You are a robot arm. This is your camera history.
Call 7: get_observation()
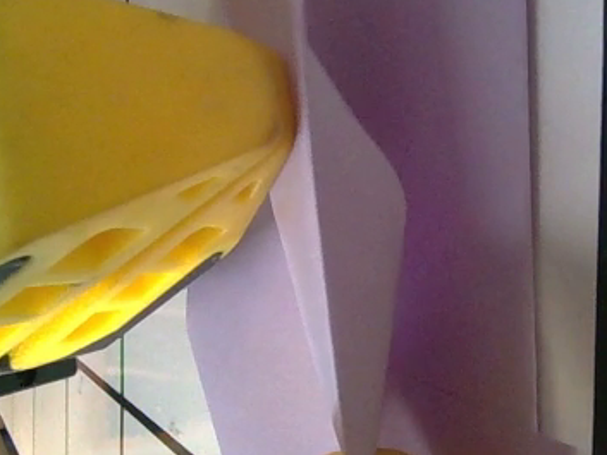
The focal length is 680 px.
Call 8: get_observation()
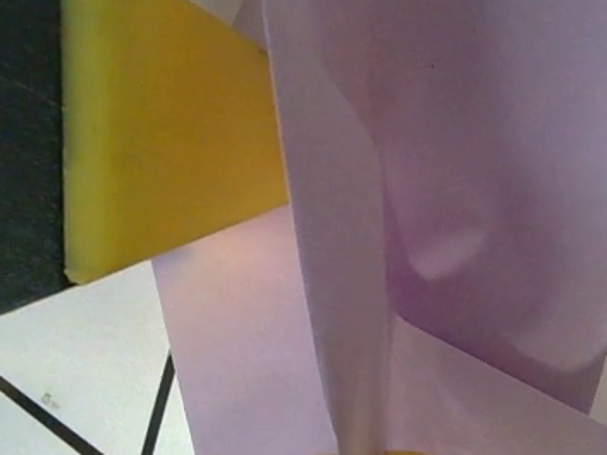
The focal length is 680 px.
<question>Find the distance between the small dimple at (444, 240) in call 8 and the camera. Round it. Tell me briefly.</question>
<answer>Roughly 12 cm.</answer>
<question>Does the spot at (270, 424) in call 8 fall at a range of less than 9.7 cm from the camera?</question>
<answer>No.</answer>
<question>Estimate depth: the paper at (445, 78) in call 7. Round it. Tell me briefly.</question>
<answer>Depth: 10 cm.</answer>
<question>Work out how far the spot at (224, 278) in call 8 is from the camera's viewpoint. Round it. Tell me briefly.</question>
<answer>I'd estimate 16 cm.</answer>
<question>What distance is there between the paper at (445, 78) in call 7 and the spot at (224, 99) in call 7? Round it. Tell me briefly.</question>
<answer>I'd say 3 cm.</answer>
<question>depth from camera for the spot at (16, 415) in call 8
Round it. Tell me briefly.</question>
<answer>Maybe 20 cm.</answer>
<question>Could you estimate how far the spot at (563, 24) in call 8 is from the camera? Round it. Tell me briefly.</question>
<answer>That's 11 cm.</answer>
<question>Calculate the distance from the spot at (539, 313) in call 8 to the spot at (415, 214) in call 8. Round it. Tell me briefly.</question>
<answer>Just about 3 cm.</answer>
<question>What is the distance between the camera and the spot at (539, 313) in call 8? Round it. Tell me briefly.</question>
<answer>Somewhere near 11 cm.</answer>
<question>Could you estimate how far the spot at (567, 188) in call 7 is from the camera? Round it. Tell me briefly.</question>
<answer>Estimated at 8 cm.</answer>
